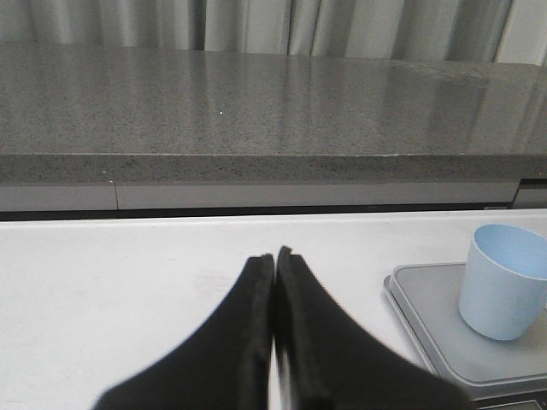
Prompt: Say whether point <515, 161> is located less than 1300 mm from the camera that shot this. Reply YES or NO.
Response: YES

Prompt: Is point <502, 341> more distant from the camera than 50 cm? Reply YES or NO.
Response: NO

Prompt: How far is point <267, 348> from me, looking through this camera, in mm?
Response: 88 mm or so.

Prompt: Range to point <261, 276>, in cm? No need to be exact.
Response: 11 cm or so.

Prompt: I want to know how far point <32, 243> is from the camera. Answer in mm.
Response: It's roughly 506 mm from the lens.

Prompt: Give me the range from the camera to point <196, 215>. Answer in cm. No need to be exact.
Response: Point <196, 215> sits about 59 cm away.

